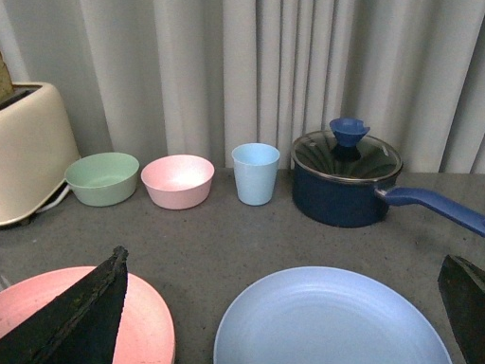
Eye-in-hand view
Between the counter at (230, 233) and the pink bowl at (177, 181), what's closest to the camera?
The counter.
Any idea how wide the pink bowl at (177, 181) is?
Somewhere near 11.0cm.
